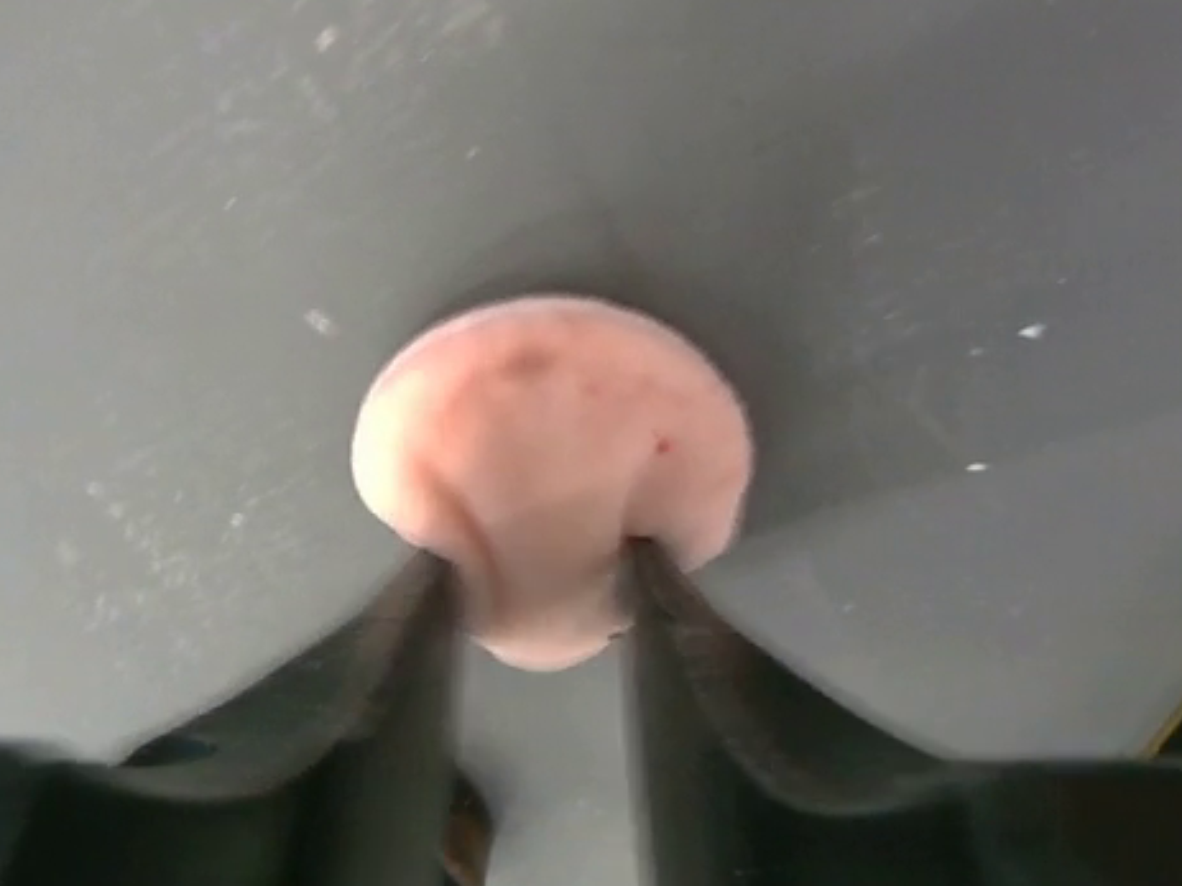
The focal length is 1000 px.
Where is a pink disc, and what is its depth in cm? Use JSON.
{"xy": [547, 430], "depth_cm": 12.9}
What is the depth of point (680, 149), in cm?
11.9
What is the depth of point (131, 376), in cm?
14.5
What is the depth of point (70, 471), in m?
0.156
